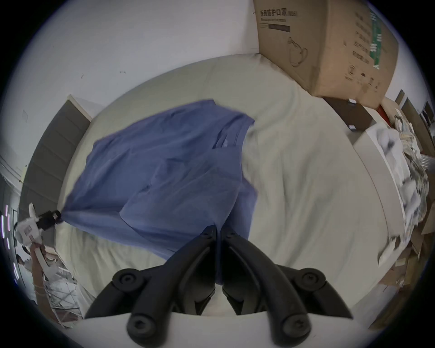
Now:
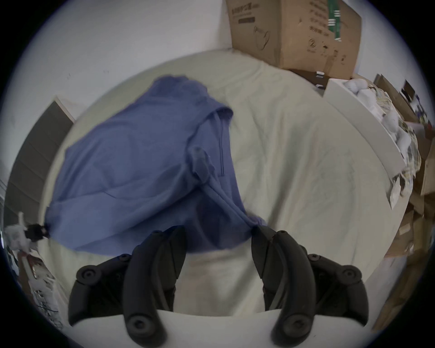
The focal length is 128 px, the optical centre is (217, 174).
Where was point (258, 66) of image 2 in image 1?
[292, 94]
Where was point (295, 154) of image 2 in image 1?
[310, 232]
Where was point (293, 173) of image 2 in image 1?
[302, 250]
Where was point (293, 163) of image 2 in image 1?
[305, 241]
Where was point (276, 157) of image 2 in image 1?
[293, 236]
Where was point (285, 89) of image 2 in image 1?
[319, 138]
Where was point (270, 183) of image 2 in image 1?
[282, 258]
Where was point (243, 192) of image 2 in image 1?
hidden
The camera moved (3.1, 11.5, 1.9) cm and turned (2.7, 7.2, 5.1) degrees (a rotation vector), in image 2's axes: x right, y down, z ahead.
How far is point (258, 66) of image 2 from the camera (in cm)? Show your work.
Same point in image 1: (292, 94)
Lens distortion: too large to triangulate
Estimated depth ≈ 32.4 cm
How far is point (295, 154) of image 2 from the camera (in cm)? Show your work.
Same point in image 1: (310, 232)
Lens distortion: too large to triangulate
Estimated depth ≈ 15.3 cm
